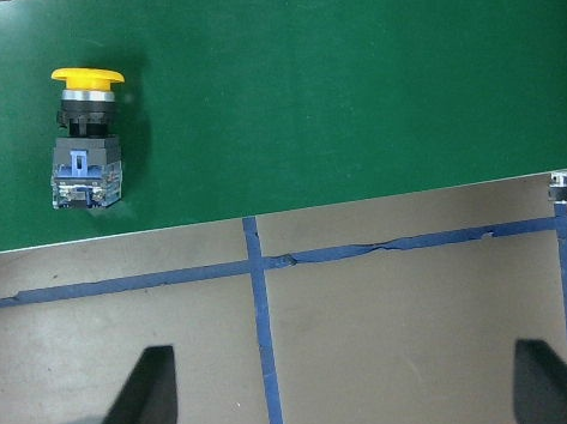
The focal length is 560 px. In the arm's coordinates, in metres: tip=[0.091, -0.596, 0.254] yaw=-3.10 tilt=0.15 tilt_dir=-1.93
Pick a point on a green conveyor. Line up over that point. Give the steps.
Green conveyor: at (288, 88)
Spot straight below the gripper: (297, 238)
Offset right in the picture ~ -0.007 m
Offset up in the picture ~ 0.103 m
Picture right, in the arm's axes = (cos(yaw), sin(yaw)) = (cos(-3.10), sin(-3.10)) = (-0.999, -0.042)
Picture up, in the arm's axes = (-sin(yaw), cos(yaw)) = (0.042, -0.999)
Move = offset right * picture right + offset up * picture up = -0.007 * (-0.999, -0.042) + 0.103 * (0.042, -0.999) = (0.011, -0.103) m
New position = tip + move = (0.091, -0.596) + (0.011, -0.103) = (0.102, -0.699) m
Length of the move = sqrt(0.011**2 + (-0.103)**2) = 0.104 m
Lined up before the move (within 0.02 m)? 0.104 >= 0.02, so no
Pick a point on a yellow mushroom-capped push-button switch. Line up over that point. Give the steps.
Yellow mushroom-capped push-button switch: at (79, 78)
Spot straight below the gripper: (297, 238)
Offset right in the picture ~ -0.128 m
Offset up in the picture ~ 0.108 m
Picture right, in the arm's axes = (cos(yaw), sin(yaw)) = (cos(-3.10), sin(-3.10)) = (-0.999, -0.042)
Picture up, in the arm's axes = (-sin(yaw), cos(yaw)) = (0.042, -0.999)
Move = offset right * picture right + offset up * picture up = -0.128 * (-0.999, -0.042) + 0.108 * (0.042, -0.999) = (0.132, -0.103) m
New position = tip + move = (0.091, -0.596) + (0.132, -0.103) = (0.223, -0.699) m
Length of the move = sqrt(0.132**2 + (-0.103)**2) = 0.167 m
Lined up before the move (within 0.02 m)? 0.167 >= 0.02, so no
